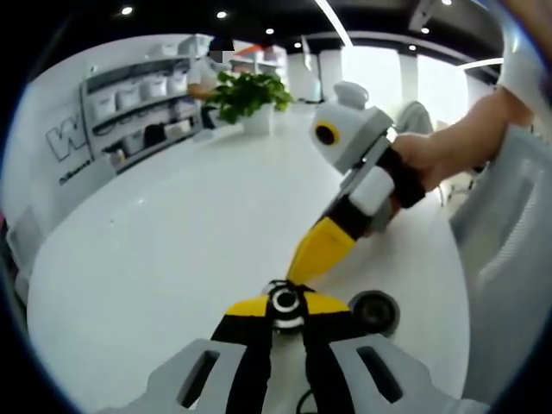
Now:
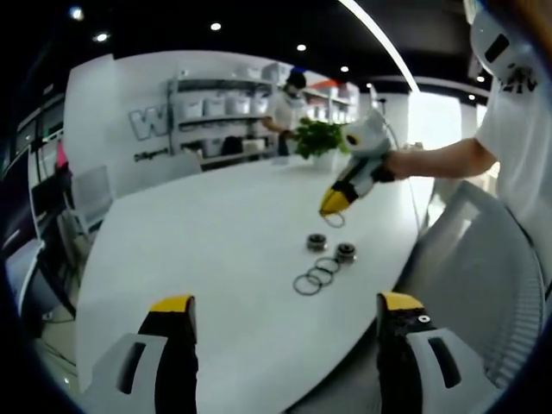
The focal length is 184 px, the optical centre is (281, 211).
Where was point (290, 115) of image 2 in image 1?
[213, 81]
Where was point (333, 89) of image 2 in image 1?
[258, 53]
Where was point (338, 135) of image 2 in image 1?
[272, 84]
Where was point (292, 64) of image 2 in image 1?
[212, 35]
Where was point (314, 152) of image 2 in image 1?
[243, 112]
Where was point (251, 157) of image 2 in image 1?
[176, 141]
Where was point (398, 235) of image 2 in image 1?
[424, 217]
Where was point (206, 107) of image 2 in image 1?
[119, 100]
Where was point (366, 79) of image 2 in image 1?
[293, 39]
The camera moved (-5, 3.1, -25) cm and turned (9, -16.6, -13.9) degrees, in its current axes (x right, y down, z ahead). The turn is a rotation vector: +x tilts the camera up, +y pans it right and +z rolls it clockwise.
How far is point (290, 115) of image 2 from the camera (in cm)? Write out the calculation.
Same point in image 1: (213, 81)
Lens distortion: too large to triangulate
Depth ≈ 164.3 cm
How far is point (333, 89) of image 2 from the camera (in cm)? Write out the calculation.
Same point in image 1: (258, 53)
Lens distortion: too large to triangulate
Depth ≈ 312.7 cm
